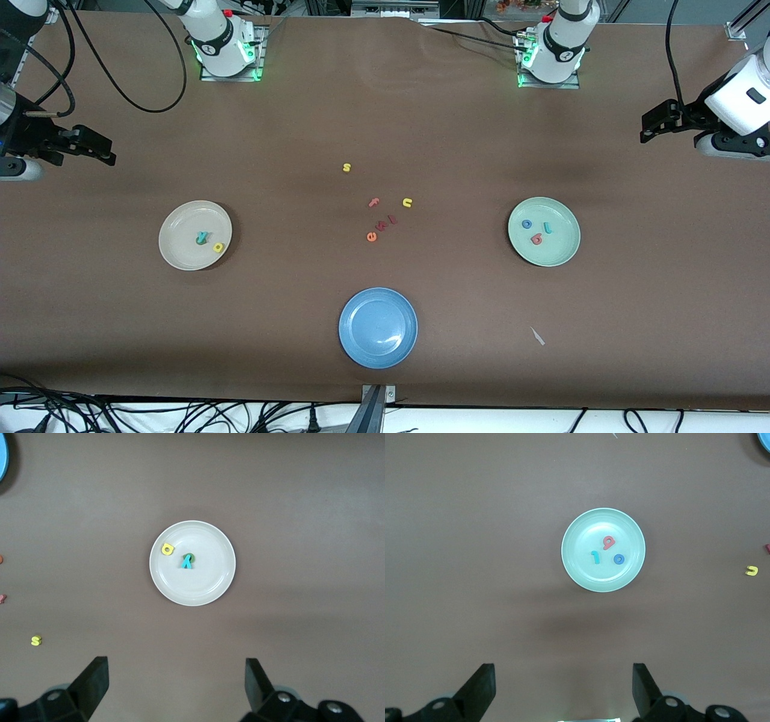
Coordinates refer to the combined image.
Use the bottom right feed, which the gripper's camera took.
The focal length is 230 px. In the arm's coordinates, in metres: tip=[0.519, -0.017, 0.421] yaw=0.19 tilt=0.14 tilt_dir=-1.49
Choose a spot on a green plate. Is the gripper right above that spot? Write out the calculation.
Green plate: pixel (578, 568)
Spot straight below the gripper: (577, 567)
Gap right in the picture: about -0.001 m
Gap up in the picture: about -0.003 m
Picture right, in the arm's axes = (cos(yaw), sin(yaw)) = (cos(0.19), sin(0.19)) = (0.982, 0.189)
Picture up, in the arm's axes = (-sin(yaw), cos(yaw)) = (-0.189, 0.982)
Move = gap right * picture right + gap up * picture up = -0.001 * (0.982, 0.189) + (-0.003) * (-0.189, 0.982) = (0.000, -0.003) m
New position = tip + move = (0.519, -0.017) + (0.000, -0.003) = (0.519, -0.020) m
Length of the move = sqrt(0.000^2 + (-0.003)^2) = 0.003 m
Lined up (within 0.02 m)? 0.003 < 0.02, so yes
